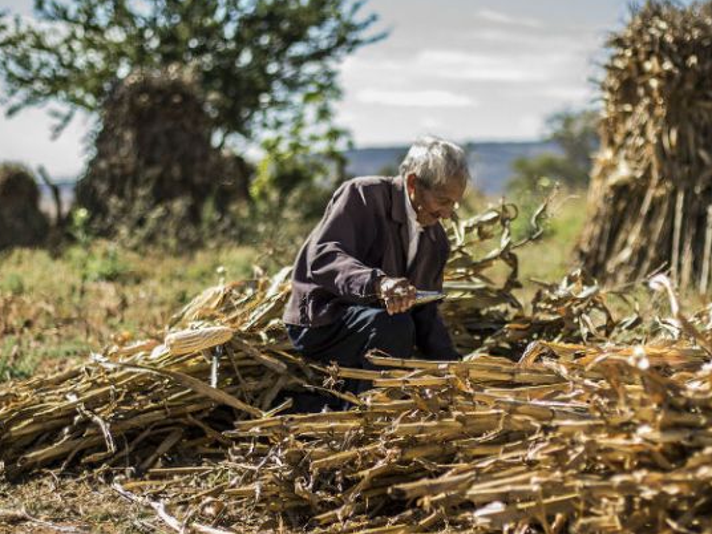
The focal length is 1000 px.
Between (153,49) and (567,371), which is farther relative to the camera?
(153,49)

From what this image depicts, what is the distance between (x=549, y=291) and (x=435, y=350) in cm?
93

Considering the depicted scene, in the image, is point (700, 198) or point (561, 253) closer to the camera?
point (700, 198)

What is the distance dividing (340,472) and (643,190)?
5.36 metres

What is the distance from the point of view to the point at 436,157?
364 cm

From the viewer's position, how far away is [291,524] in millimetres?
3108

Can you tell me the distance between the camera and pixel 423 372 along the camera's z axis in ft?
9.32

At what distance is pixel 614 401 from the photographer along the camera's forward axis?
233cm

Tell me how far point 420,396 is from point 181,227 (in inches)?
314

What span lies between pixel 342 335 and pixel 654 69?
4639mm

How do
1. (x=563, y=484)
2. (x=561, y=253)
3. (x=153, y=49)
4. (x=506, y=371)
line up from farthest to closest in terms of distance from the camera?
1. (x=153, y=49)
2. (x=561, y=253)
3. (x=506, y=371)
4. (x=563, y=484)

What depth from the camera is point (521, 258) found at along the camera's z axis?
1016 centimetres

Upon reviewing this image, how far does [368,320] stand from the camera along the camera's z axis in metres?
3.76

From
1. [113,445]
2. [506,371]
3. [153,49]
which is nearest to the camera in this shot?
[506,371]

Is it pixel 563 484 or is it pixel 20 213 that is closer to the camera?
pixel 563 484

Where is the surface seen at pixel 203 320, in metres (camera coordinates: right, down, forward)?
(-0.66, 0.23, 4.33)

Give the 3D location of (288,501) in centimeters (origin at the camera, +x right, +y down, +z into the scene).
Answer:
(-21, 73, 310)

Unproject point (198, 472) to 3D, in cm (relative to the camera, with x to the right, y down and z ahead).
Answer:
(-58, 76, 368)

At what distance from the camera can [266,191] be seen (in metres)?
14.3

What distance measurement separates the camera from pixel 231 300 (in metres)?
4.39

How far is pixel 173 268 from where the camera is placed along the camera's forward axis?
8681 millimetres

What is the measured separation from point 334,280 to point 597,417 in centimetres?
154

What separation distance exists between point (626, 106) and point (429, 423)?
578 cm
